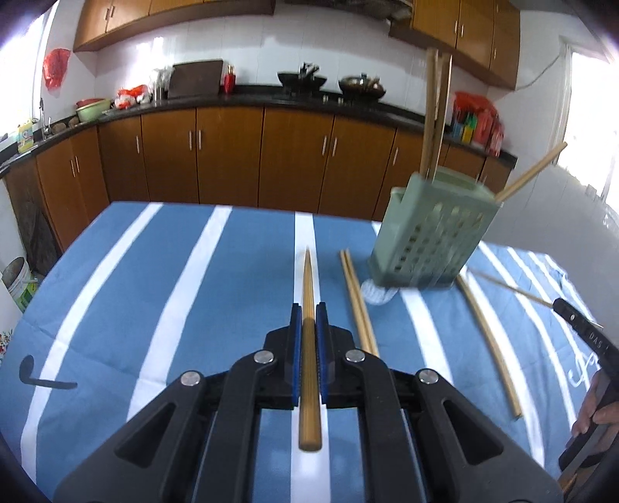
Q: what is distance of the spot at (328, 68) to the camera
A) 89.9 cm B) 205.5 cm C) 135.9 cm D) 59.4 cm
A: C
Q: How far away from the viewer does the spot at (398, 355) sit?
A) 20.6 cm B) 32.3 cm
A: A
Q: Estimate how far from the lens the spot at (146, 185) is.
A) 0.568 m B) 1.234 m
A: B
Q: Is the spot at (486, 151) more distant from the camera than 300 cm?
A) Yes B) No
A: B
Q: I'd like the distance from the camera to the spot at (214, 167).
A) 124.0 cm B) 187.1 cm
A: A
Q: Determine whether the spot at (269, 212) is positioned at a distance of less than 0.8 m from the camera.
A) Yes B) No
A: A
